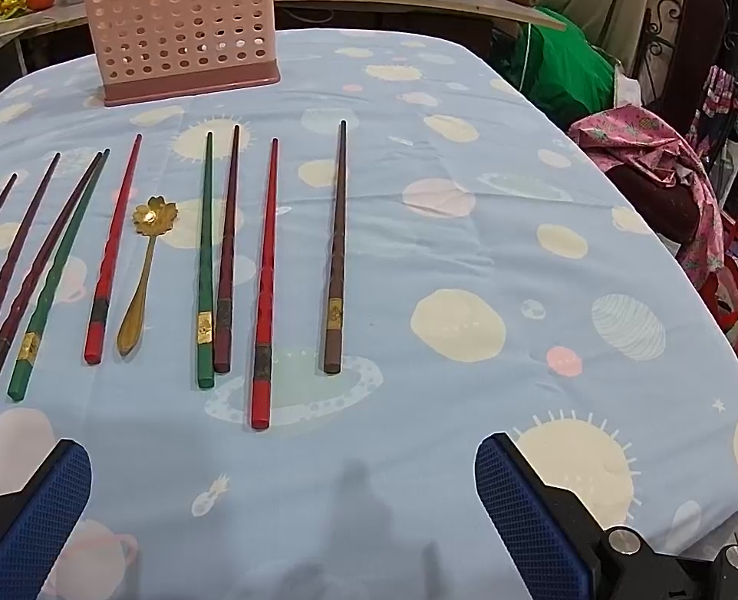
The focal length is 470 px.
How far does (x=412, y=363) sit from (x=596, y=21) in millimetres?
1547

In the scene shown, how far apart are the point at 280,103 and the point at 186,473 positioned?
0.333m

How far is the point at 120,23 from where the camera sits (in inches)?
13.84

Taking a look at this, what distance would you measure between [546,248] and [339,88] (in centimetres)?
26.6

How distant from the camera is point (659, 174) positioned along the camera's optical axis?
98.4 centimetres

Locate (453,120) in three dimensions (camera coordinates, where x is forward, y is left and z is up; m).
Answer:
(0.398, -0.079, 0.157)

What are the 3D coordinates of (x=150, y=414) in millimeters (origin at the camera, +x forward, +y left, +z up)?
(180, 90, -49)

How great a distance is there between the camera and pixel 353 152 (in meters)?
0.341

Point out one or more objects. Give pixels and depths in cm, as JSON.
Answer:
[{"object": "bright red chopstick", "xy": [112, 253], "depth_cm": 24.3}]

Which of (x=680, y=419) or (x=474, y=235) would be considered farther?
(x=474, y=235)

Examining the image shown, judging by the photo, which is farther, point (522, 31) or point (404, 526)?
point (522, 31)

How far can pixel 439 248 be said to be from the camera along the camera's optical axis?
0.271m

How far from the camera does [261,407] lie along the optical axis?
0.185 meters

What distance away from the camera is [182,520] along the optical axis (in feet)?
0.496

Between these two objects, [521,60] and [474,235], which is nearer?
[474,235]

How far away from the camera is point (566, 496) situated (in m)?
0.087

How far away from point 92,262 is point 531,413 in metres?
0.247

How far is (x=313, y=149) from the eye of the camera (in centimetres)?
34.0
